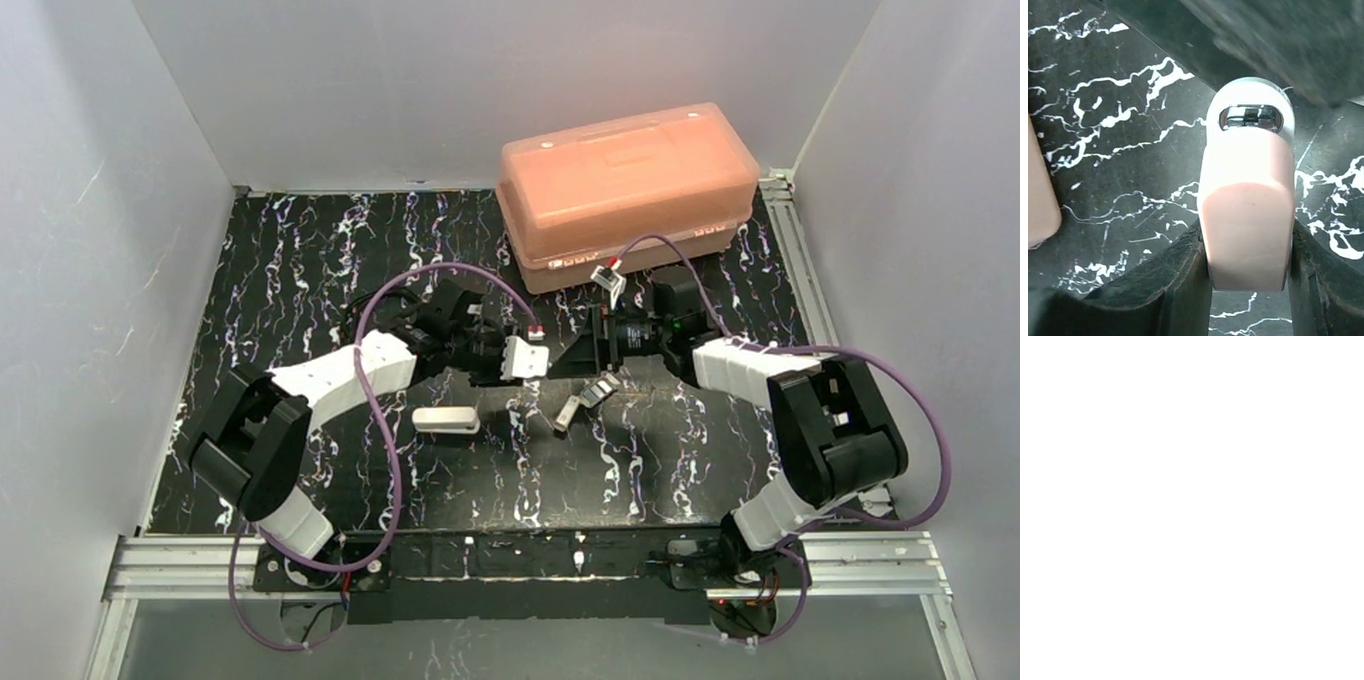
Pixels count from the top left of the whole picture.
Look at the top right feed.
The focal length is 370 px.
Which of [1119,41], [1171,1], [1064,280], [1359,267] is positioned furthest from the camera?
[1064,280]

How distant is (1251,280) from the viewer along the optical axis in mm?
117

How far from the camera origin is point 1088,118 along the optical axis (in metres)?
0.308

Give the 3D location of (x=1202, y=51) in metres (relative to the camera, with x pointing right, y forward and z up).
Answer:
(0.003, 0.140, 0.044)

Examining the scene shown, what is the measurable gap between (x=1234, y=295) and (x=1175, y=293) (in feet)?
0.569

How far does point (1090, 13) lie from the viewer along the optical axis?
0.309 metres

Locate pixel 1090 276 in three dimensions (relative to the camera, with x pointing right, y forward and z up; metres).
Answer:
(-0.082, 0.303, -0.087)

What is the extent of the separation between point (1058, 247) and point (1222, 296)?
15.4 cm

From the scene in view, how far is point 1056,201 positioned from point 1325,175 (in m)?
0.218

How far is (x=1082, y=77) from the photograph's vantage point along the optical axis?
1.024 ft

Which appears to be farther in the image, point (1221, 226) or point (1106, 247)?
point (1106, 247)

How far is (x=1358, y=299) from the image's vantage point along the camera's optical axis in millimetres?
63

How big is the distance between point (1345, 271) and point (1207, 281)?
0.172 feet

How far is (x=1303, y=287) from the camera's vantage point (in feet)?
0.298

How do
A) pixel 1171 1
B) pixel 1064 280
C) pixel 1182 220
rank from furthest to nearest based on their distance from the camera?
pixel 1064 280
pixel 1182 220
pixel 1171 1

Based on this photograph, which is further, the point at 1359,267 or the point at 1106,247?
the point at 1106,247

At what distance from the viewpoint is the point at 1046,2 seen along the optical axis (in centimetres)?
33.5

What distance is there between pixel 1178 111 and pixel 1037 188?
0.419 feet

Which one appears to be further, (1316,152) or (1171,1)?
(1316,152)

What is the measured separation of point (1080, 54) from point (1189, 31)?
201 mm

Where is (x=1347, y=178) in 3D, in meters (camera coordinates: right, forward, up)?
(0.088, 0.202, -0.006)

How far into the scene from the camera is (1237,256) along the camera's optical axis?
0.357ft

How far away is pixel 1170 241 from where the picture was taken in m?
0.265
